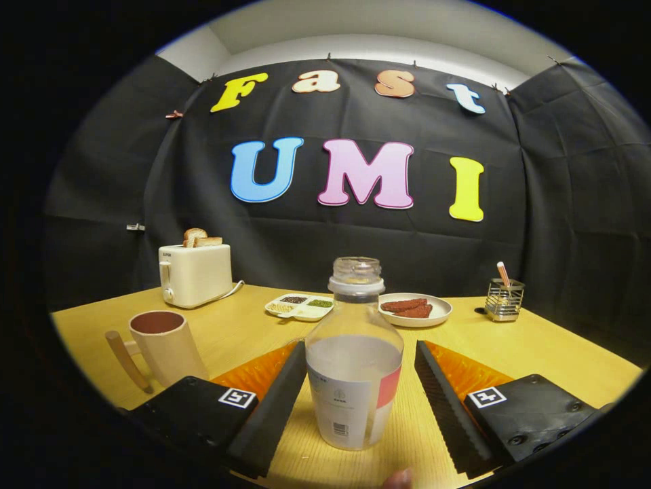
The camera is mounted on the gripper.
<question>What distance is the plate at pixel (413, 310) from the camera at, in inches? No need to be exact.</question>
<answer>18</answer>
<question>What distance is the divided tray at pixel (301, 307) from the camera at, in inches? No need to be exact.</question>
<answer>19</answer>
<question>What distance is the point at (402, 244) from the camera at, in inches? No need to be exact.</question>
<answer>29</answer>
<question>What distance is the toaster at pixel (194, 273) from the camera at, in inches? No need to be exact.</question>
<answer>19</answer>
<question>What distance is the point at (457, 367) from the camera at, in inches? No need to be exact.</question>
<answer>3</answer>
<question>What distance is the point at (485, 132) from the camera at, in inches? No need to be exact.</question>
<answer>27</answer>
